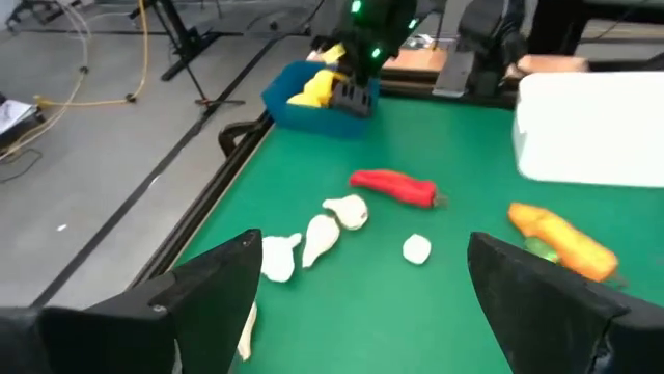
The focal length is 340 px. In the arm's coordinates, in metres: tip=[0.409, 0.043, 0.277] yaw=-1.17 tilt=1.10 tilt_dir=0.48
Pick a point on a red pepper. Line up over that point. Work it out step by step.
Red pepper: at (413, 191)
Going straight down, the gripper lands: below the image
Gap right in the image ≈ 0.057 m
Gap up in the image ≈ 0.239 m
Image right, in the arm's axes = (cos(yaw), sin(yaw)) = (cos(-1.17), sin(-1.17)) = (0.390, -0.921)
Image up, in the arm's axes = (-sin(yaw), cos(yaw)) = (0.921, 0.390)
Move = gap right * image right + gap up * image up = 0.057 * (0.390, -0.921) + 0.239 * (0.921, 0.390) = (0.242, 0.041) m
New position = tip + move = (0.409, 0.043) + (0.242, 0.041) = (0.651, 0.084) m
Distance to move = sqrt(0.242^2 + 0.041^2) = 0.245 m
Already lined up (within 0.02 m)? 0.245 >= 0.02, so no
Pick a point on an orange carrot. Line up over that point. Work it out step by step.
Orange carrot: at (586, 258)
Going straight down, the gripper lands: below the image
Gap right in the image ≈ 0.220 m
Gap up in the image ≈ 0.125 m
Image right, in the arm's axes = (cos(yaw), sin(yaw)) = (cos(-1.17), sin(-1.17)) = (0.390, -0.921)
Image up, in the arm's axes = (-sin(yaw), cos(yaw)) = (0.921, 0.390)
Move = gap right * image right + gap up * image up = 0.220 * (0.390, -0.921) + 0.125 * (0.921, 0.390) = (0.201, -0.154) m
New position = tip + move = (0.409, 0.043) + (0.201, -0.154) = (0.610, -0.111) m
Distance to move = sqrt(0.201^2 + (-0.154)^2) = 0.253 m
Already lined up (within 0.02 m)? 0.253 >= 0.02, so no
